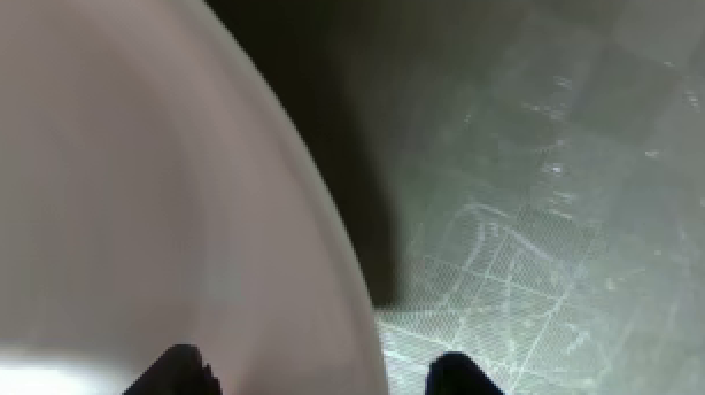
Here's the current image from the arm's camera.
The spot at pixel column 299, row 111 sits 4.0in from the camera.
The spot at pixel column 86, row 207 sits 3.9in from the camera.
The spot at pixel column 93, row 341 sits 4.2in from the camera.
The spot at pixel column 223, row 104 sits 3.6in from the camera.
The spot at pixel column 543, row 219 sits 4.4in from the camera.
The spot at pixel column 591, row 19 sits 4.0in from the camera.
